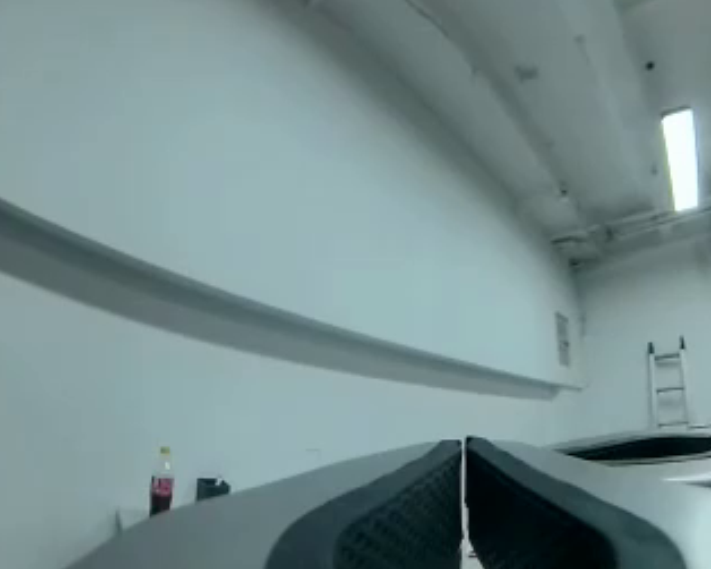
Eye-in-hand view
| the dark bottle at pixel x=164, y=483 range from camera (cm) | 86 |
| point-to-point distance pixel x=594, y=171–pixel x=501, y=273 (cm) | 140 |
| distance between pixel x=503, y=436 and the white wall at pixel x=173, y=75 (cm) | 280 |
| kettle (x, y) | not in this picture |
